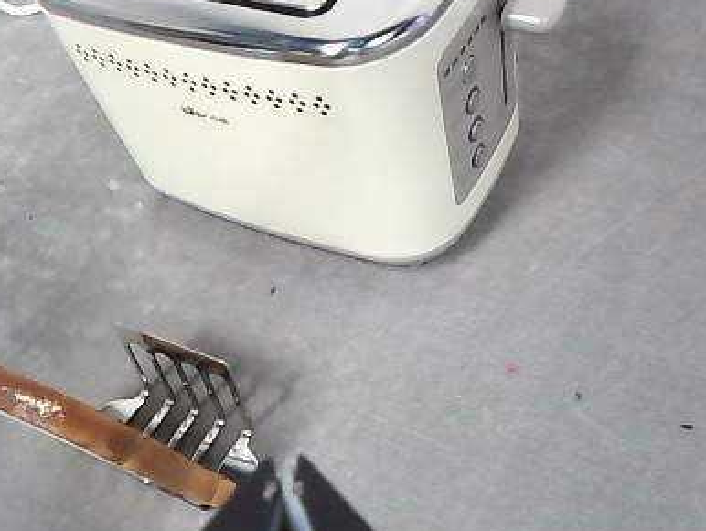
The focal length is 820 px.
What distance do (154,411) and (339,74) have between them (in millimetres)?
239

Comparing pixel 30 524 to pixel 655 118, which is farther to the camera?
pixel 655 118

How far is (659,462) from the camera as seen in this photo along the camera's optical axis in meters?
0.420

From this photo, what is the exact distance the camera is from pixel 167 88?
44.7 centimetres

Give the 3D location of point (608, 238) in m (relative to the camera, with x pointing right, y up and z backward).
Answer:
(0.149, 0.015, -0.501)

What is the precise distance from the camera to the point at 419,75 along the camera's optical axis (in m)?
0.391

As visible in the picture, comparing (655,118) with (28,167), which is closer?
(655,118)

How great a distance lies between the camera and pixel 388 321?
1.638 feet

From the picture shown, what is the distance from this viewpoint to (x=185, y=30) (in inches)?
15.87

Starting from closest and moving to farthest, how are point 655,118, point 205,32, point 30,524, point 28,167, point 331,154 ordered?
point 205,32
point 331,154
point 30,524
point 655,118
point 28,167

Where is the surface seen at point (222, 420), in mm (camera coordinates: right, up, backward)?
(-77, -91, -477)

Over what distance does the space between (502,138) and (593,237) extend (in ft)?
0.261

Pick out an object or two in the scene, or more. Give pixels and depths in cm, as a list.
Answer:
- toaster [289,119]: 41.9 cm
- bread [79,425]: 35.1 cm

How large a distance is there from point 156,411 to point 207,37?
225 mm

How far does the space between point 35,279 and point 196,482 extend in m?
0.240

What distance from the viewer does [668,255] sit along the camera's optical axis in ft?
1.597

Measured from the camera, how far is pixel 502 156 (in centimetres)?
51.1

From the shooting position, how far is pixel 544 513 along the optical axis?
41.6 cm
